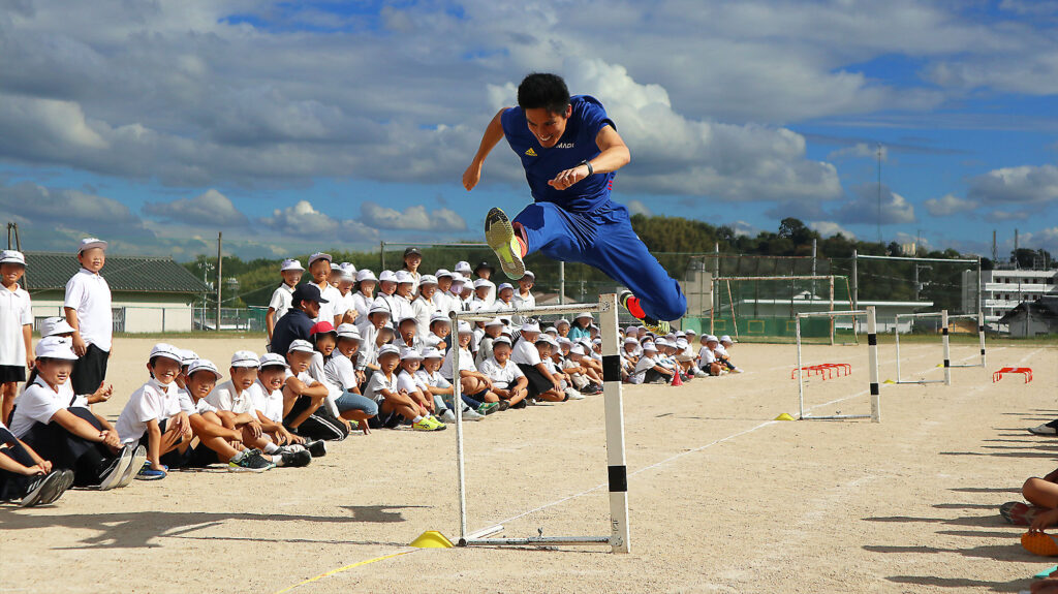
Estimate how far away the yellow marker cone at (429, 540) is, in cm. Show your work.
Opposite edges: (409, 544), (454, 543)
Physical size ≈ 26.2 cm
Size in the image = √((454 − 409)² + (544 − 543)²) = 45 px
Focal length ≈ 920 px
Depth = focal length × physical size / size in the image = 920 × 26.2 / 45 = 535.6 cm
